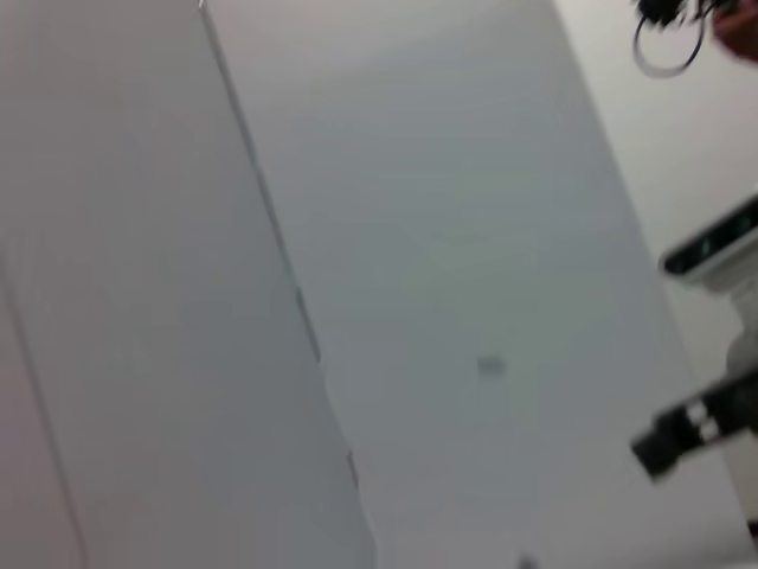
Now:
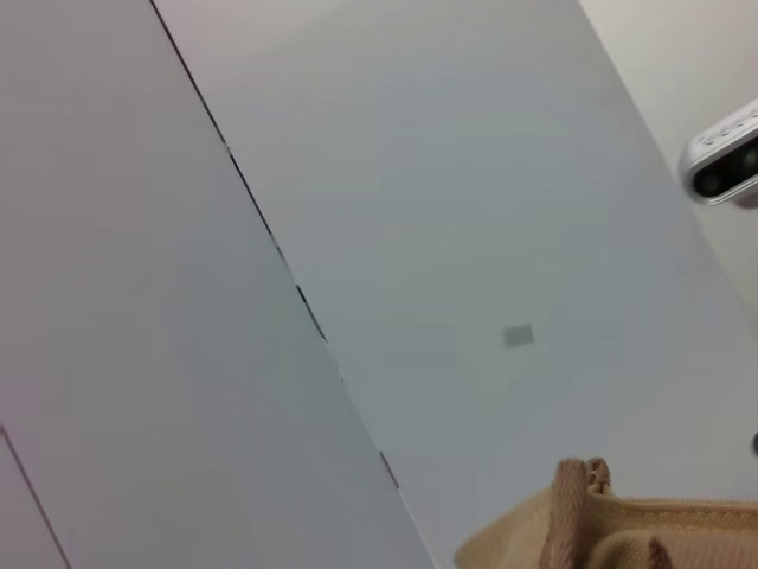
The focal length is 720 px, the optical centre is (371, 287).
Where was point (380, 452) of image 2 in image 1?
[346, 455]
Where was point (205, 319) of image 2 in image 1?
[210, 303]
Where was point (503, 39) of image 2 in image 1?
[517, 102]
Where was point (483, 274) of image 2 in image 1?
[466, 307]
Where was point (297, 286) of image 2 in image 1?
[298, 289]
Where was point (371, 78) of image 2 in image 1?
[394, 116]
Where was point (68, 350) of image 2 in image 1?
[89, 305]
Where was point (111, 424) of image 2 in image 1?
[115, 377]
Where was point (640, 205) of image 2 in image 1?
[614, 268]
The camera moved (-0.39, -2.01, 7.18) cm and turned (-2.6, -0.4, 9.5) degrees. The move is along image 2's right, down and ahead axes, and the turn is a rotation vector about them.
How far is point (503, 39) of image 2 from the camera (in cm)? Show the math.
In image 1: (517, 102)
Lens distortion: small
Corrected for the turn = (517, 102) rotated by (2.6, 0.4, -9.5) degrees = (488, 44)
Disparity in x = 488 - 503 = -15 px
Pixels from centre = 488 - 371 = 117 px
Depth = (focal length · move right - pixels from centre · move ahead) / disparity = (720 · (-0.39) - 117 · 7.18) / (-15) = (-280.8 - 840.06) / (-15) = -1120.86 / (-15) = 74.7 cm
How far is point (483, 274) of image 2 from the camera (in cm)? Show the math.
In image 1: (466, 307)
Lens distortion: small
Corrected for the turn = (466, 307) rotated by (2.6, 0.4, -9.5) degrees = (470, 258)
Disparity in y = 258 - 274 = -16 px
Pixels from centre = 258 - 287 = -29 px
Depth = (focal length · move down - pixels from centre · move ahead) / disparity = (720 · (-2.01) - (-29) · 7.18) / (-16) = (-1447.2 - (-208.22)) / (-16) = -1238.98 / (-16) = 77.4 cm
